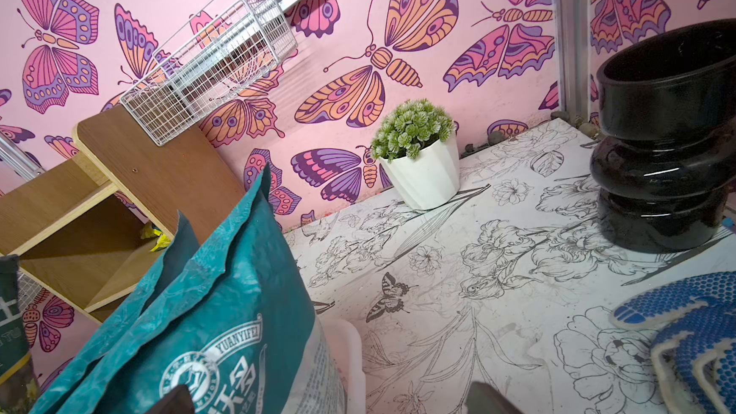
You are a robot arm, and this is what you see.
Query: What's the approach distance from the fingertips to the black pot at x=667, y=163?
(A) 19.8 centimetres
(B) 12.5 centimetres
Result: (A)
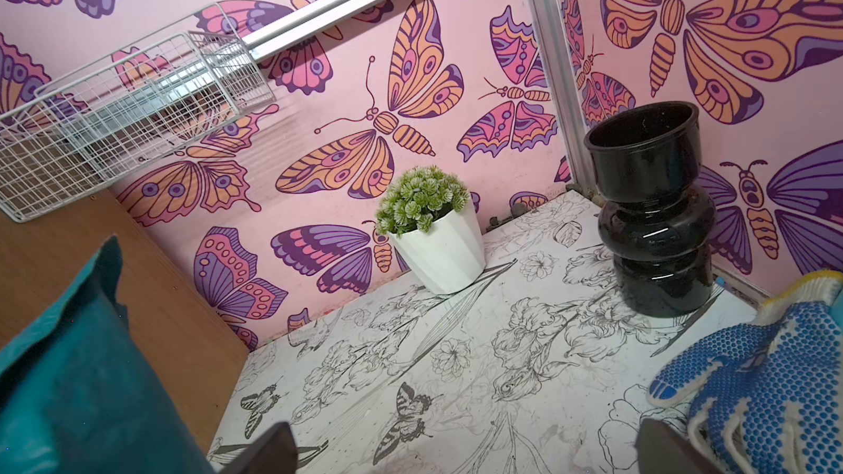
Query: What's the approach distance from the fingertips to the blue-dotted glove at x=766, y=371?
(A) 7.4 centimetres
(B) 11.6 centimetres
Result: (B)
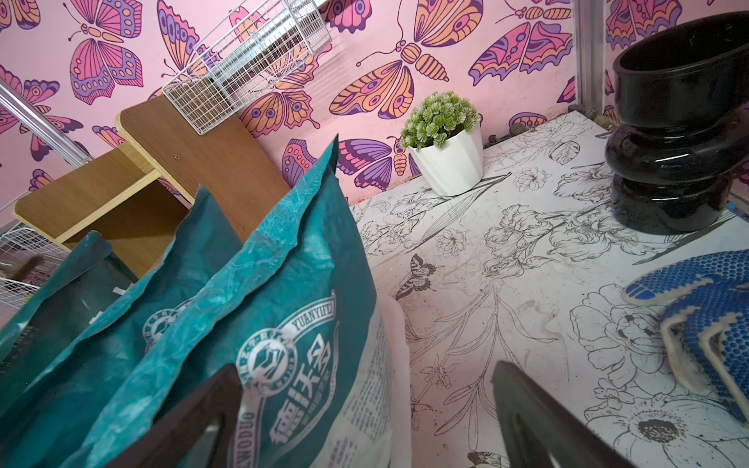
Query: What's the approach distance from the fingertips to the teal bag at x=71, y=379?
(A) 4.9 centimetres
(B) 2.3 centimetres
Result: (B)
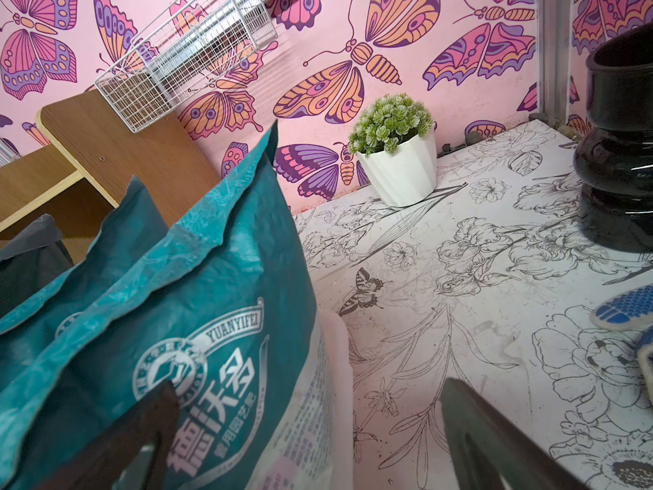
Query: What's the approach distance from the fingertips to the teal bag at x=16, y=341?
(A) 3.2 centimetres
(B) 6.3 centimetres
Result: (A)
